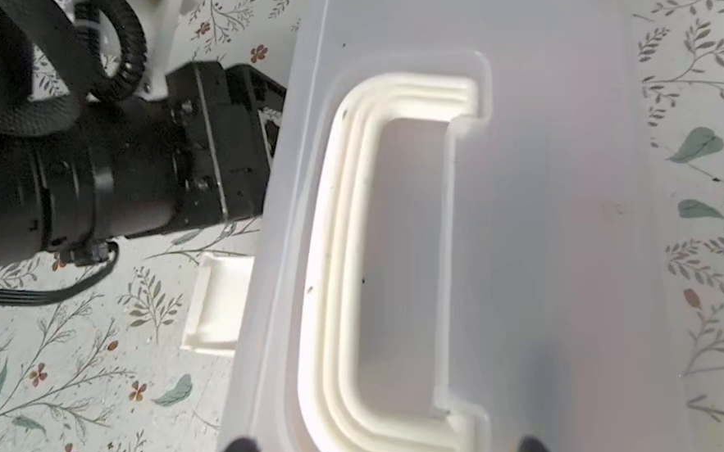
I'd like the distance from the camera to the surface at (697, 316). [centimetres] 28.9 cm
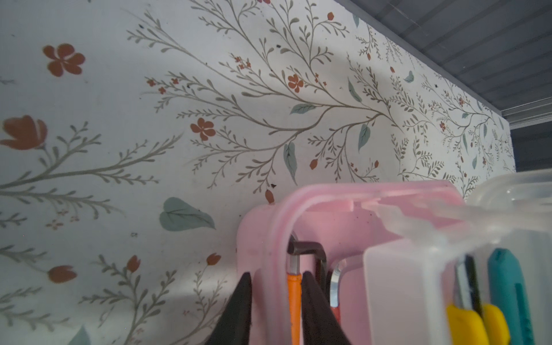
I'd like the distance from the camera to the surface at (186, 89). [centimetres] 12.8 cm
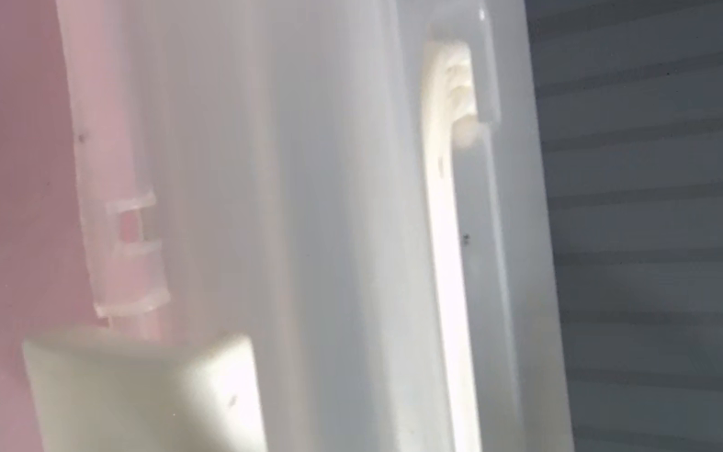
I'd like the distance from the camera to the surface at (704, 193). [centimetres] 67.9 cm
